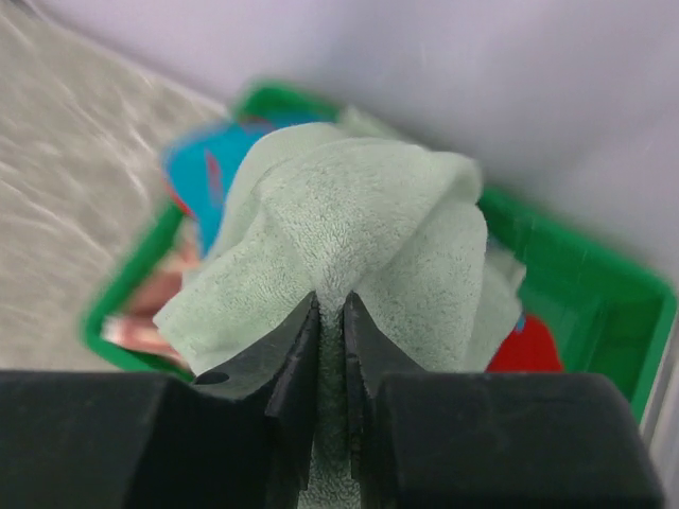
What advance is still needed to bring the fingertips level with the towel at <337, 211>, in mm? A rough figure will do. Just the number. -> 25
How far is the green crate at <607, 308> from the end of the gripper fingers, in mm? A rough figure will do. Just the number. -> 308
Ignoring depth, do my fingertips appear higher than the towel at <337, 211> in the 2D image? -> no
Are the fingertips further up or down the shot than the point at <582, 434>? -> up
